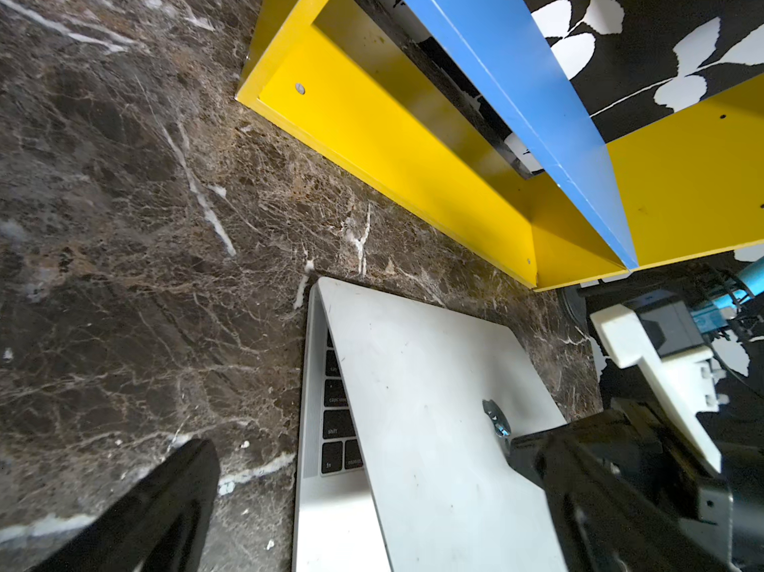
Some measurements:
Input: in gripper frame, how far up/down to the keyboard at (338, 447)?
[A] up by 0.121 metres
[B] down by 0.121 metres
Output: B
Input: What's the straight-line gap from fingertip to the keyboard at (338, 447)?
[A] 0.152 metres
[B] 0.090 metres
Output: A
